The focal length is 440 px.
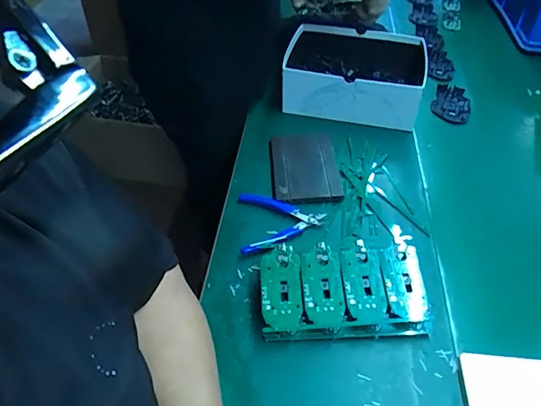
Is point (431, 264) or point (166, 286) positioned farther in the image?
point (431, 264)

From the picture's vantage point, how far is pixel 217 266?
549 mm

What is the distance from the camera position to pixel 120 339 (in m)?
0.301

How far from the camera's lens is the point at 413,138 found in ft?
2.315

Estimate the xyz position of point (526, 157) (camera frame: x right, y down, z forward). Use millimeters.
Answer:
(515, -91, 845)

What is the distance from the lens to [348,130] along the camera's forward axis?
0.713 m

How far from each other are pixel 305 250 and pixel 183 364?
0.632 ft

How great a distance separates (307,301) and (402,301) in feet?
0.356

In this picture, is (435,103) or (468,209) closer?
(435,103)

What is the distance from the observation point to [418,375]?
1.498 feet

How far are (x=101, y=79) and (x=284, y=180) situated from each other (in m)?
0.376

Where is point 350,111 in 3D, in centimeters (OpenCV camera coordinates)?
(12.9, -14.6, 69.6)

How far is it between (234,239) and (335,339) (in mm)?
184

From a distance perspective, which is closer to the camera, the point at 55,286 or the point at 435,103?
the point at 55,286

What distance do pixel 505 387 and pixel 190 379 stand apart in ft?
1.058

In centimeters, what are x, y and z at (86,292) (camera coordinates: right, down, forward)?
(-11.1, 5.4, 27.5)

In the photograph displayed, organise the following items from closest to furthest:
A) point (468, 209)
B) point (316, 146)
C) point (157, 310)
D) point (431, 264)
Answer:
1. point (157, 310)
2. point (431, 264)
3. point (316, 146)
4. point (468, 209)

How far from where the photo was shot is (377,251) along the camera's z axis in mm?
515

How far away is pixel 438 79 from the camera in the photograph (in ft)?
2.728

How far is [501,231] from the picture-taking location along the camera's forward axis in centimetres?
96.2

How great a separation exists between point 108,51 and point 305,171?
383 mm

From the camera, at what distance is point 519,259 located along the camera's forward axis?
96.8cm

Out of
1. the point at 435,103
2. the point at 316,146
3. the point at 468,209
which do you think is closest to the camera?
the point at 316,146
